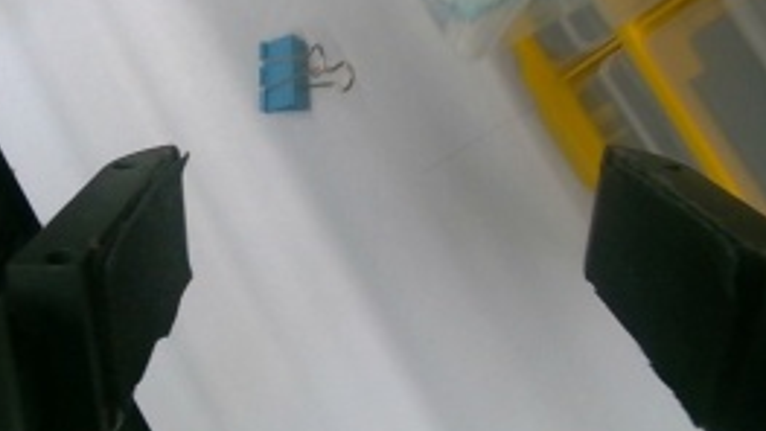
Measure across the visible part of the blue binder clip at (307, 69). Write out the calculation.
True size ≈ 4.0 cm
Edge pixels: (307, 42), (307, 109)
Apparent size = 109 - 42 = 67 px
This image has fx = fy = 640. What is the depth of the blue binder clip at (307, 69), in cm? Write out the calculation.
Depth = focal length * true size / apparent size = 640 * 4.0 / 67 = 38.2 cm
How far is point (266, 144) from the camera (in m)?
0.38
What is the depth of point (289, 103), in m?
0.37
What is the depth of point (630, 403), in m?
0.37
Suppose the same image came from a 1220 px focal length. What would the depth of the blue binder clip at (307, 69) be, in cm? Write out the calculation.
Depth = focal length * true size / apparent size = 1220 * 4.0 / 67 = 72.8 cm
